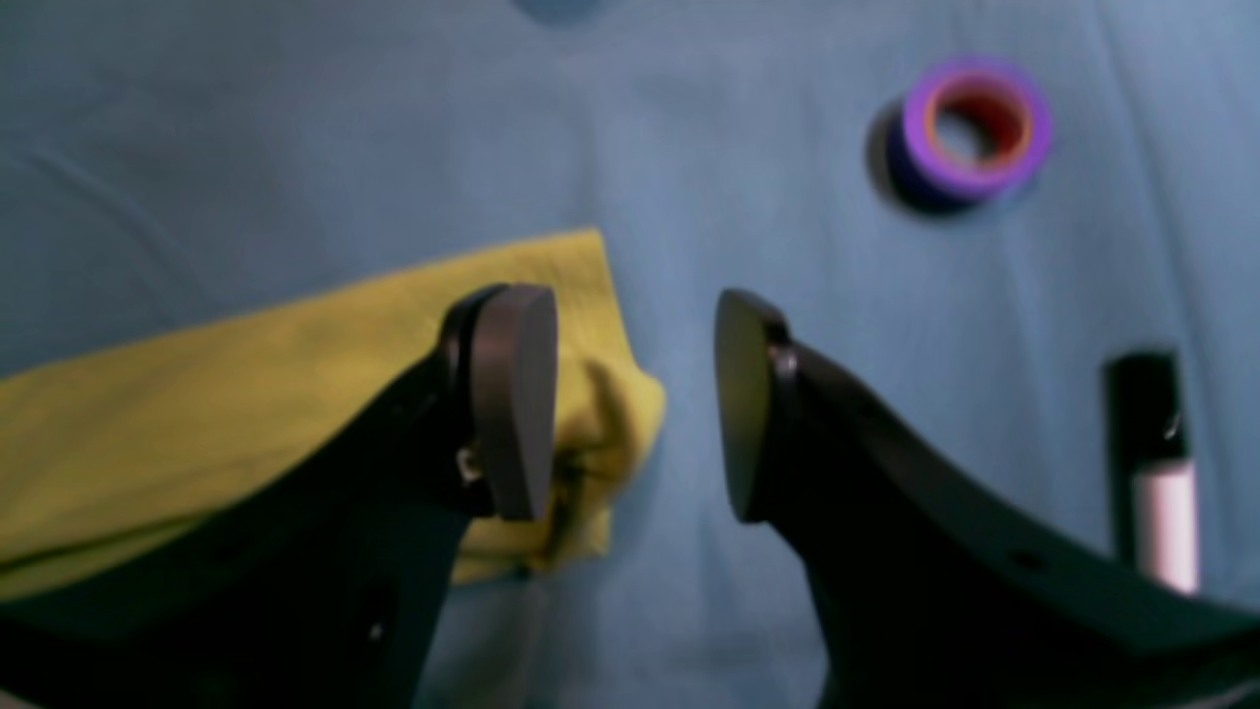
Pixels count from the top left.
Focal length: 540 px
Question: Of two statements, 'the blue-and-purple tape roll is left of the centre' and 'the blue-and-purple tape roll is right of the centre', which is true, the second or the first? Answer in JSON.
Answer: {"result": "the second"}

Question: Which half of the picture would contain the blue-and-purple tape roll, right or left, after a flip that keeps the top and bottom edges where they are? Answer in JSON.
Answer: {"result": "left"}

